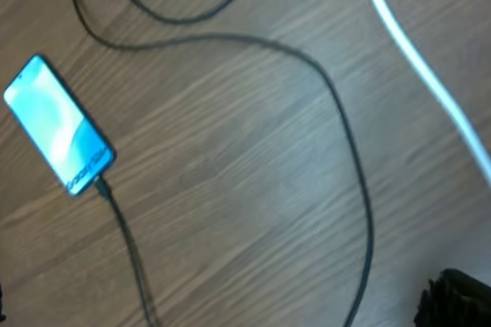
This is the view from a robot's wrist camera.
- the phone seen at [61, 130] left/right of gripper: left
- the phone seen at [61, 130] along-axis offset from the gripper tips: 376 millimeters
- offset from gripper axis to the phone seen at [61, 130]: 184 millimeters left; 135 millimeters down
